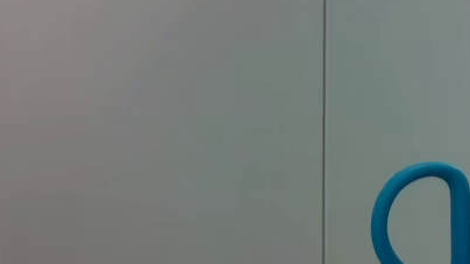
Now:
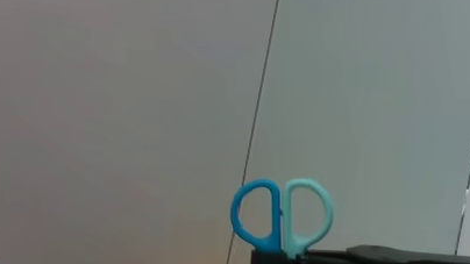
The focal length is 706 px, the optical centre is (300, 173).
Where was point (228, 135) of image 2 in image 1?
[296, 242]
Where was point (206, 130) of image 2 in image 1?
[271, 243]
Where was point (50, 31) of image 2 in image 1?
[83, 182]
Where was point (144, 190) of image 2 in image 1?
out of view
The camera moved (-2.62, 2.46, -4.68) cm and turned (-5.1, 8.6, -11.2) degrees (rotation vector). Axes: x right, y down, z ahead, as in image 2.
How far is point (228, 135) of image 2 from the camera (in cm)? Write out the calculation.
Same point in image 1: (296, 242)
Lens distortion: small
Corrected for the turn = (296, 242) rotated by (5.1, -8.6, 11.2) degrees = (183, 167)
Shift in x = 183 - 228 = -45 px
Pixels from centre = 183 - 300 = -117 px
Depth = (focal length * move right - pixels from centre * move ahead) / shift = (706 * (-2.62) - (-117) * (-4.68)) / (-45) = (-1849.72 - 547.56) / (-45) = -2397.28 / (-45) = 53.3 cm
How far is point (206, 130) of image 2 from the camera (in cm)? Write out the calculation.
Same point in image 1: (271, 243)
Lens distortion: small
Corrected for the turn = (271, 243) rotated by (5.1, -8.6, 11.2) degrees = (157, 163)
Shift in x = 157 - 206 = -49 px
Pixels from centre = 157 - 300 = -143 px
Depth = (focal length * move right - pixels from centre * move ahead) / shift = (706 * (-2.62) - (-143) * (-4.68)) / (-49) = (-1849.72 - 669.24) / (-49) = -2518.96 / (-49) = 51.4 cm
